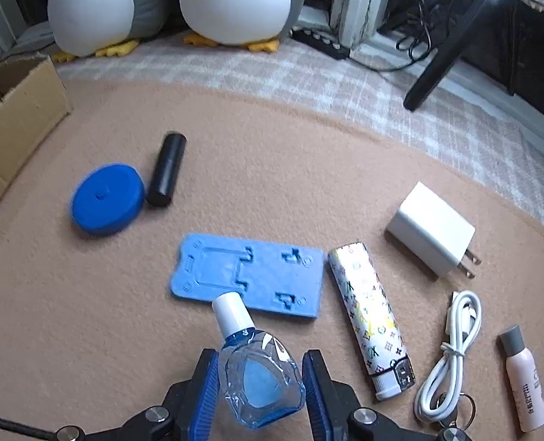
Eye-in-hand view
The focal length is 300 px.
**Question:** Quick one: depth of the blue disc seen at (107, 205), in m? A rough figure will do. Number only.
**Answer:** 0.16

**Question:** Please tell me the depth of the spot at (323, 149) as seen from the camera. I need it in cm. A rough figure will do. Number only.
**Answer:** 21

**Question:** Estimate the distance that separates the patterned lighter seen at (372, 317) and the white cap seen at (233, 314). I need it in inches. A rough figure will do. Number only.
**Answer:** 3

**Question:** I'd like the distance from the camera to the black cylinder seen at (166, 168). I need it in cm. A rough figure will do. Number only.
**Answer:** 18

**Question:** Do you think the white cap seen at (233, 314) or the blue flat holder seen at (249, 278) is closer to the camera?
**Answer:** white cap

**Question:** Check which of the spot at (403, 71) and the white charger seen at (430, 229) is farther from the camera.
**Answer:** spot at (403, 71)

